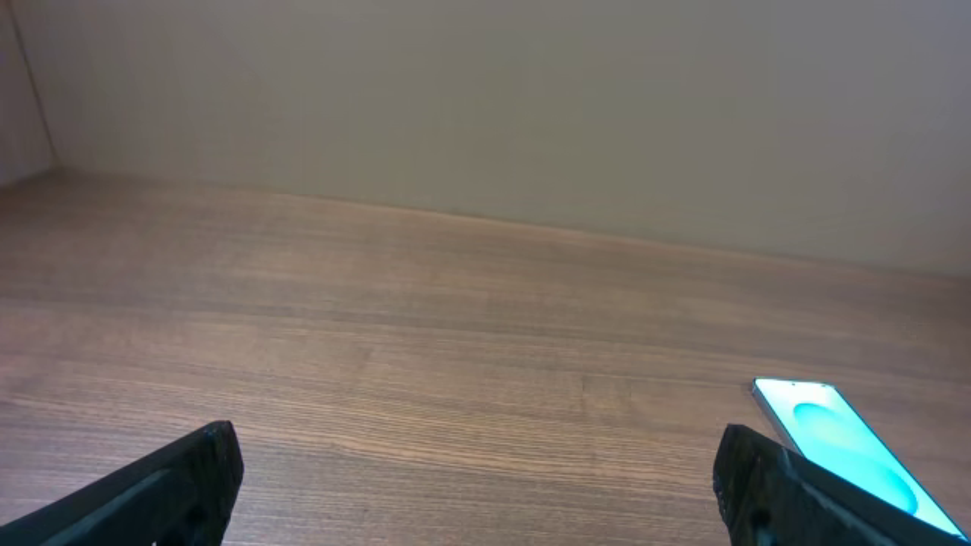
Which direction and how far sideways to align the fingertips with the phone @ (824, 429)? [centimeters]
=> 24.2 centimeters to the right.
How far should I advance the hand so its fingertips are level with the phone @ (824, 429)? [centimeters]
=> 19.4 centimeters.
